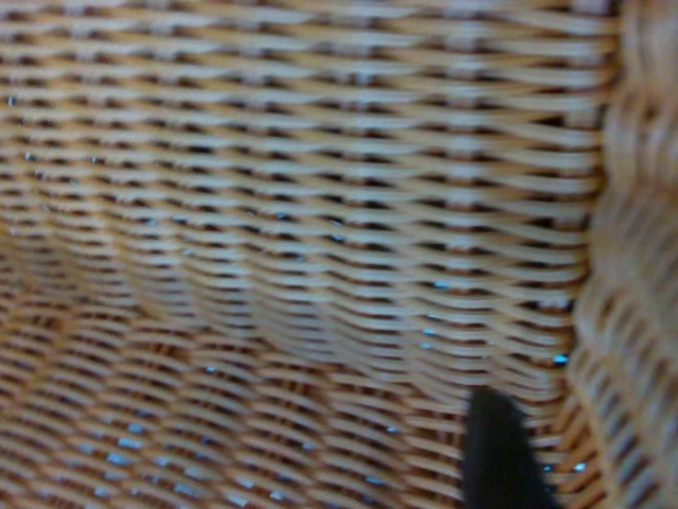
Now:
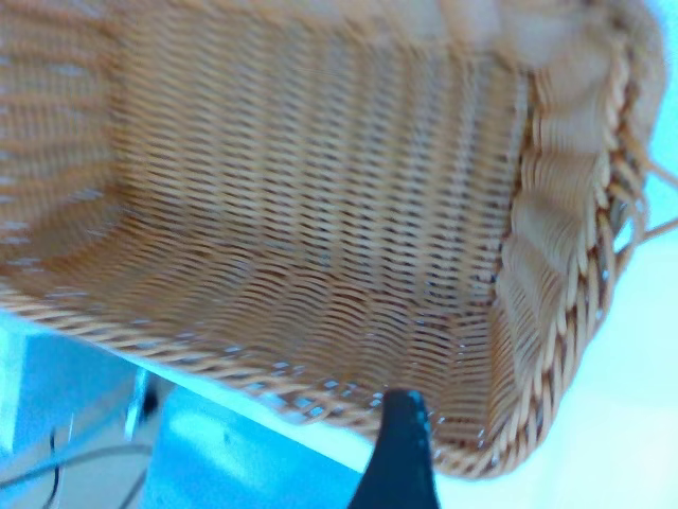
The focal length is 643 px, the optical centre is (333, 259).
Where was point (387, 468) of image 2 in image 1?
on the gripper
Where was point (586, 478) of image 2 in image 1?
out of view
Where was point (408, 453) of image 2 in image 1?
on the gripper
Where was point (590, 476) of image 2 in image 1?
out of view
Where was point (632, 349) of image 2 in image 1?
out of view
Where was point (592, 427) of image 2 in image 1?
out of view
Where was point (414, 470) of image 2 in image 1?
on the gripper
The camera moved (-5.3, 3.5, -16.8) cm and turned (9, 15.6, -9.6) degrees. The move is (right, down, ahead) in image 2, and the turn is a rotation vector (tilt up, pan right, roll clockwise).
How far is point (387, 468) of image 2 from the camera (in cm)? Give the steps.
Match in image 1: it moves with the camera, so can't triangulate
Depth by eye ~ 9.6 cm
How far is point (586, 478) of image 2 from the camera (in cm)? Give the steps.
Match in image 1: out of view, so can't triangulate
Depth by eye ~ 40.7 cm
